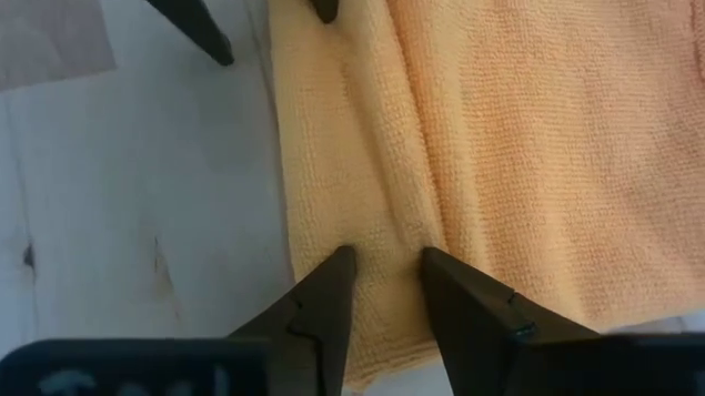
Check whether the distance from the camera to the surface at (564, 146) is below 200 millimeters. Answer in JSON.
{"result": true}

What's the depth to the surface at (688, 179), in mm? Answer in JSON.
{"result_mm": 135}

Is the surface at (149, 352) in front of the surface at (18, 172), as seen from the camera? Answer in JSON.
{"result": true}

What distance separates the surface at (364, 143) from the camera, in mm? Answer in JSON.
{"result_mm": 111}

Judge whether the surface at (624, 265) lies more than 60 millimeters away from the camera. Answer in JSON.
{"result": true}

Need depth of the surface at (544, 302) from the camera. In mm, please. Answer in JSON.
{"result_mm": 111}

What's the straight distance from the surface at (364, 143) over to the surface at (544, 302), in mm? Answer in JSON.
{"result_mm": 75}

